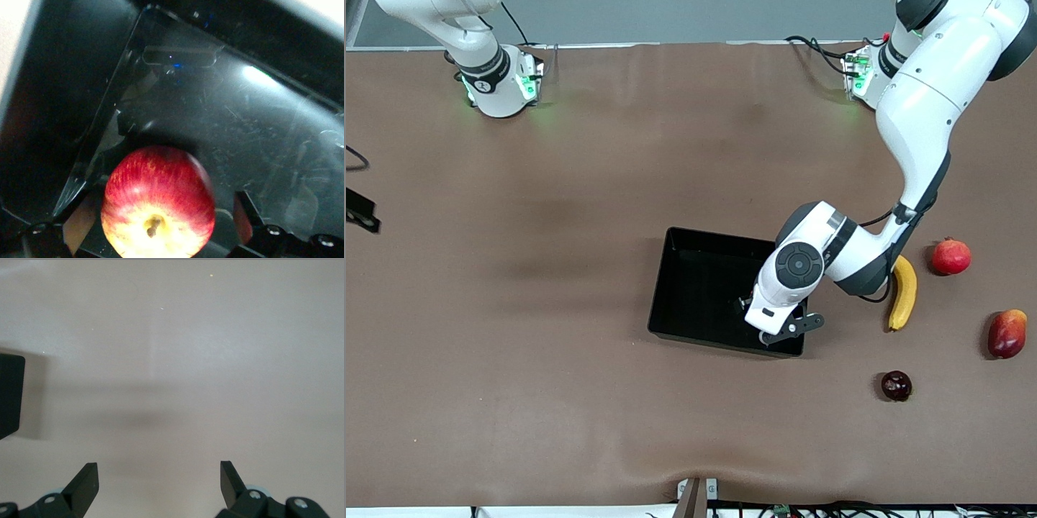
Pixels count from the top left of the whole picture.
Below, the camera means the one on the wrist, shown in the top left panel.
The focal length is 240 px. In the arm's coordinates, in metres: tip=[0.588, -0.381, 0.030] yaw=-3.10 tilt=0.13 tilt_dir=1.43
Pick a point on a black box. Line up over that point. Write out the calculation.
Black box: at (256, 118)
Spot straight below the gripper: (164, 203)
Gap right in the image: about 0.070 m
Gap up in the image: about 0.051 m
Image right, in the arm's axes = (cos(yaw), sin(yaw)) = (cos(-3.10), sin(-3.10)) = (-0.999, -0.042)
Image up, in the arm's axes = (-sin(yaw), cos(yaw)) = (0.042, -0.999)
Move = gap right * image right + gap up * image up = 0.070 * (-0.999, -0.042) + 0.051 * (0.042, -0.999) = (-0.068, -0.054) m
Goal = tip + move = (0.588, -0.381) + (-0.068, -0.054) = (0.520, -0.435) m
Length of the move = sqrt((-0.068)^2 + (-0.054)^2) = 0.087 m
Already lined up (within 0.02 m)? 0.087 >= 0.02, so no
